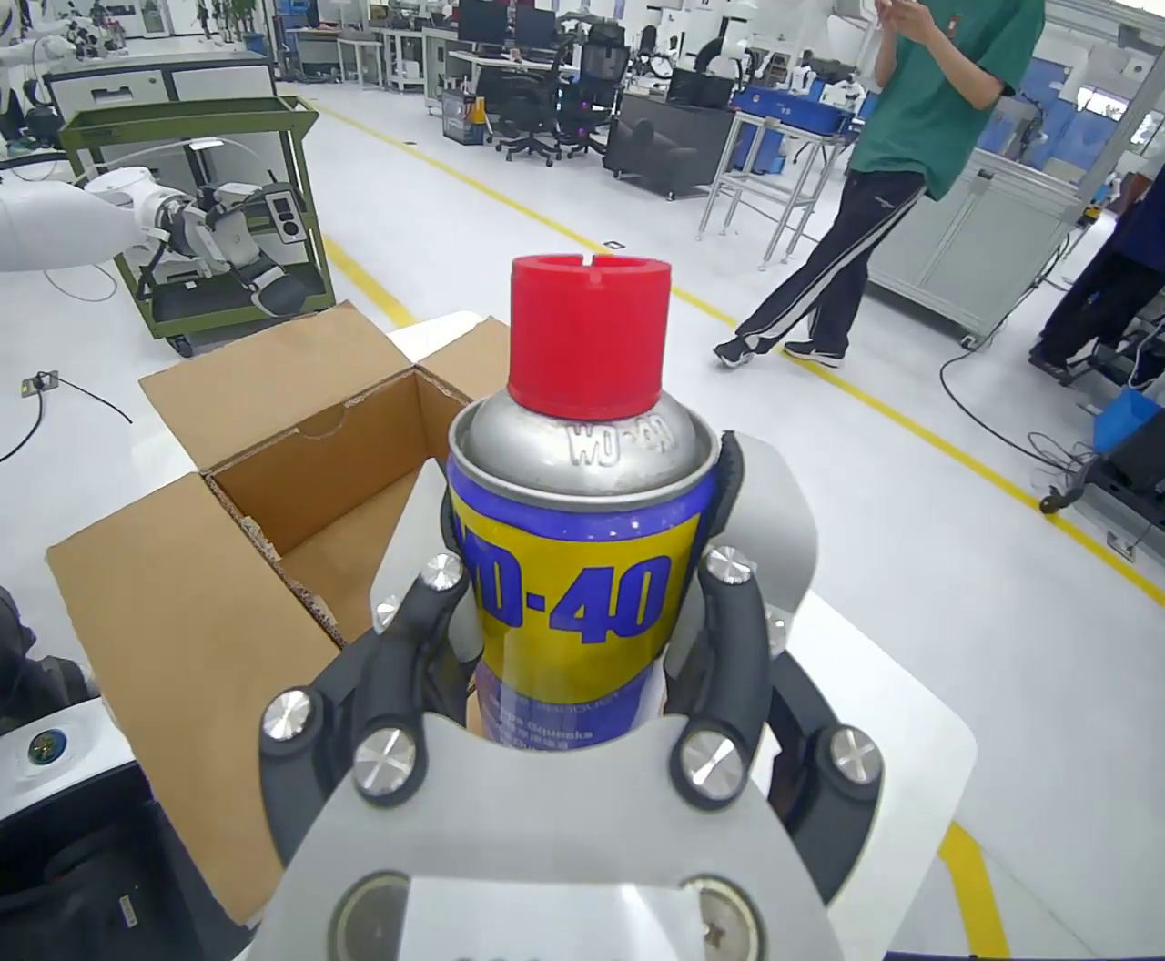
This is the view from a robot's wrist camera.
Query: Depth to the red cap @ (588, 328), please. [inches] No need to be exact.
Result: 3 in
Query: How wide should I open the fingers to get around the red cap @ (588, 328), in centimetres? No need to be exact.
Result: 3 cm
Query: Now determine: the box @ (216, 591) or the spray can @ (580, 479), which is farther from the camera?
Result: the box
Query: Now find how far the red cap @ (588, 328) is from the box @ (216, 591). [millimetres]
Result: 349 mm
